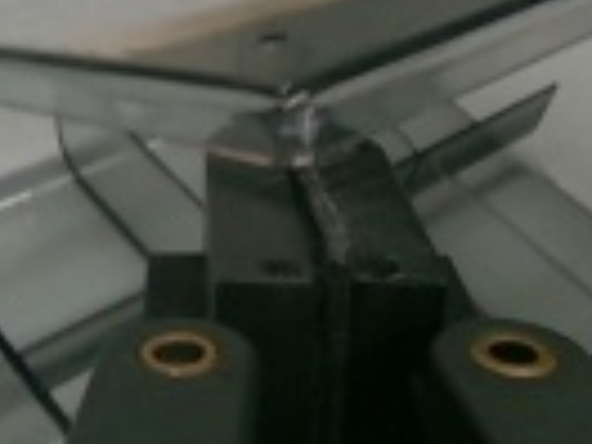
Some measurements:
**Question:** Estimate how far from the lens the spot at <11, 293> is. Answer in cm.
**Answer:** 19.6 centimeters

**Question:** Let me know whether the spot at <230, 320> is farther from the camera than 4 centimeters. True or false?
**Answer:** true

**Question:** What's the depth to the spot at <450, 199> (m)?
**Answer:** 0.258 meters

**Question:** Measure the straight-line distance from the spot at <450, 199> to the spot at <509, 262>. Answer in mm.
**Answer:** 22 millimeters

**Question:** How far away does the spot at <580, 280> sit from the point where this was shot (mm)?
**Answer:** 254 millimeters

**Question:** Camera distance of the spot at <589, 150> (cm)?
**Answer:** 26.6 centimeters

